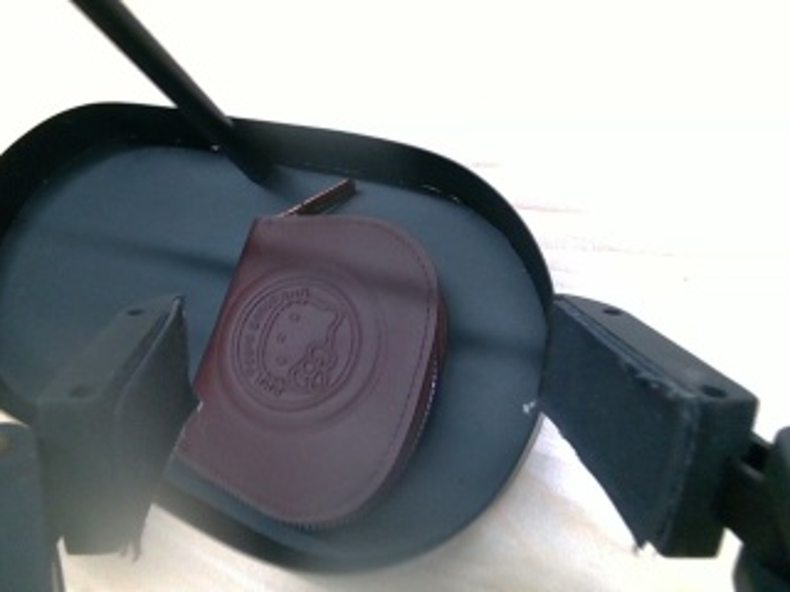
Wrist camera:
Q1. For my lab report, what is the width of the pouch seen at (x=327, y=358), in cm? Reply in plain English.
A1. To grasp the pouch seen at (x=327, y=358), the gripper must open about 8.3 cm.

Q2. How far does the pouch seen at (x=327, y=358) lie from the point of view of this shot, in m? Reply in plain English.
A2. The estimated depth of the pouch seen at (x=327, y=358) from the camera is 0.182 m.

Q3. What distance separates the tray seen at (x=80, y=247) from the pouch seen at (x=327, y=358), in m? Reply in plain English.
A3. In the real scene, the tray seen at (x=80, y=247) and the pouch seen at (x=327, y=358) are separated by 0.167 m, point to point.

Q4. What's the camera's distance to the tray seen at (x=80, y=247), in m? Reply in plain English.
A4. From the lens, the tray seen at (x=80, y=247) is about 0.280 m away.

